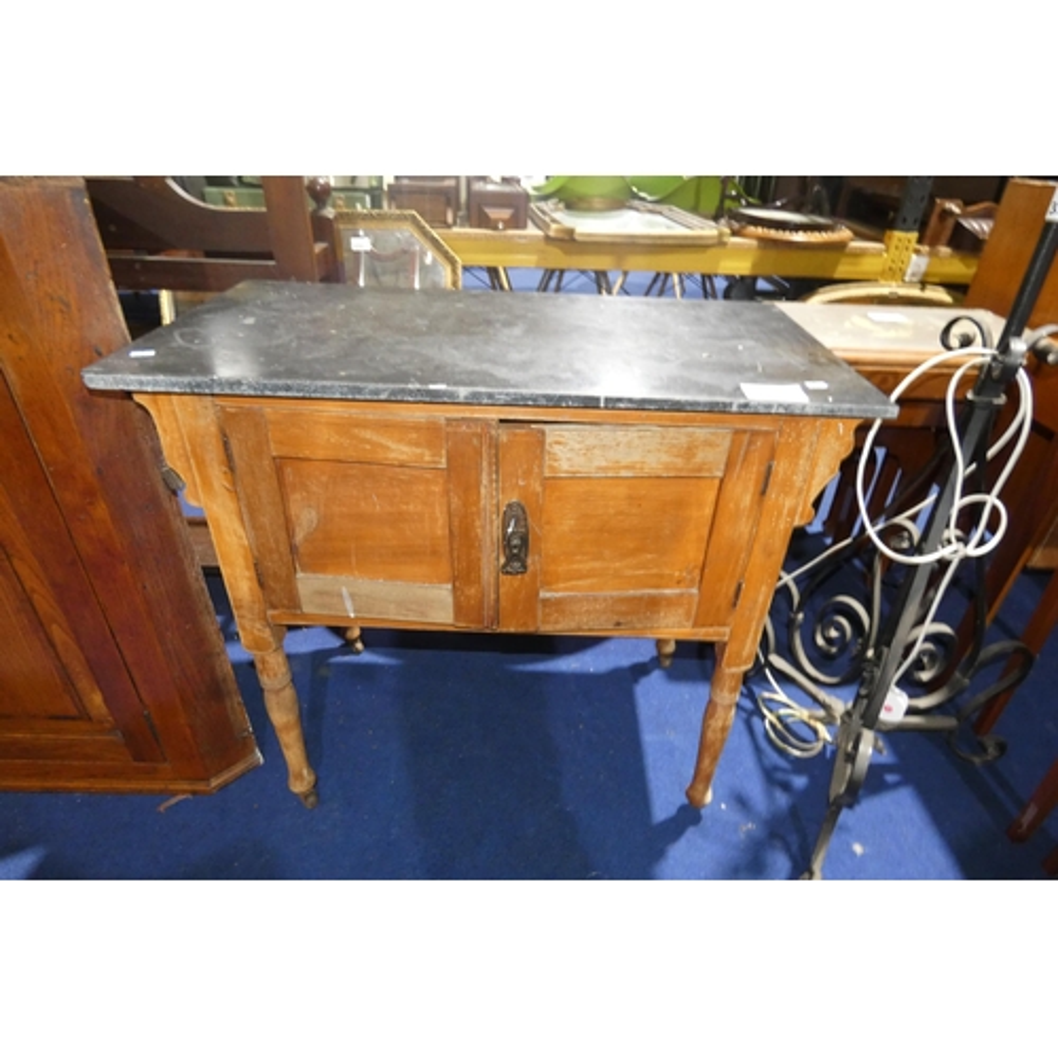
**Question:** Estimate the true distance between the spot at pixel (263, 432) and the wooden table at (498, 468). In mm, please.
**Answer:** 259 millimetres

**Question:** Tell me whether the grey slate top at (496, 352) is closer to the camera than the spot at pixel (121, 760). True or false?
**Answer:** true

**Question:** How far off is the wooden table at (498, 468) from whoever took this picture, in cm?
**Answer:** 87.7 centimetres

